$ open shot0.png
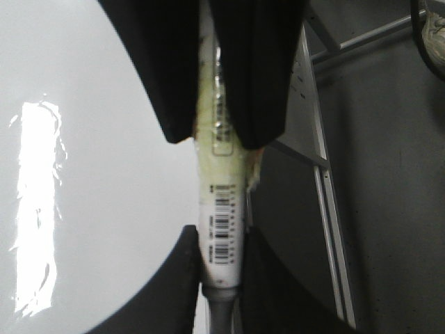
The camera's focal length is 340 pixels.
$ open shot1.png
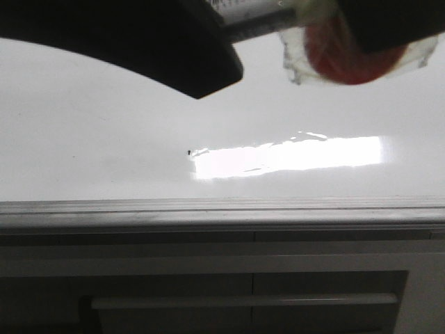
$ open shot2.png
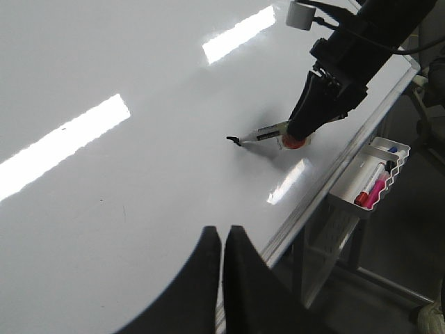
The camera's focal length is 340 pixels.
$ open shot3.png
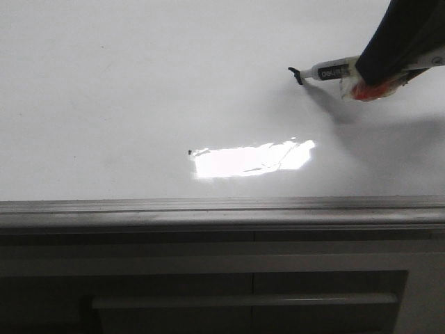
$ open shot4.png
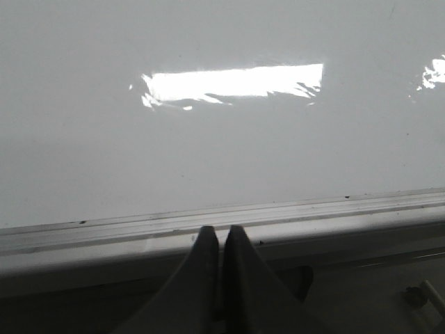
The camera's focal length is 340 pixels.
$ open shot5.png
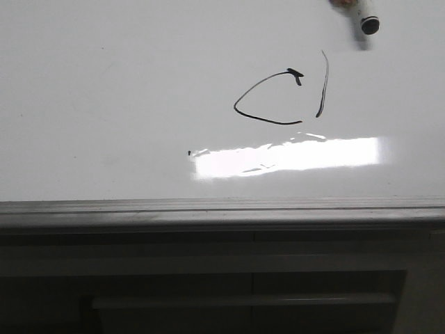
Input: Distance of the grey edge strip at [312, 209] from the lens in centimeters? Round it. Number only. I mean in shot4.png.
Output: 19
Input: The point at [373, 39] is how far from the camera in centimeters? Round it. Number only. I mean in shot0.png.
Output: 110
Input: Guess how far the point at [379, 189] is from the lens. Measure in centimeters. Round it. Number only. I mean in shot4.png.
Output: 21
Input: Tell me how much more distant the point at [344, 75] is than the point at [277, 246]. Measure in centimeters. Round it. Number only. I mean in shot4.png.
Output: 5
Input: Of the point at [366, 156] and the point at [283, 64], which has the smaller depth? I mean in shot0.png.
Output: point at [283, 64]
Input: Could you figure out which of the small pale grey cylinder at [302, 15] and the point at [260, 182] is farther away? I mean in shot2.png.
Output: point at [260, 182]
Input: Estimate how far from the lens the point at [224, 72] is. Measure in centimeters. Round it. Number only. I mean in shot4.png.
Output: 21
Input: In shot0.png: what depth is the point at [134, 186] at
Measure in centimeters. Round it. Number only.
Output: 27
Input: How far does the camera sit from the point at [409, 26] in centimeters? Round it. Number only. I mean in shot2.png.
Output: 32
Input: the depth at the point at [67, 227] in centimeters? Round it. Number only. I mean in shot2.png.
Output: 30
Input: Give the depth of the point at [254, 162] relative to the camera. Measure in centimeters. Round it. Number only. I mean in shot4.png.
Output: 20
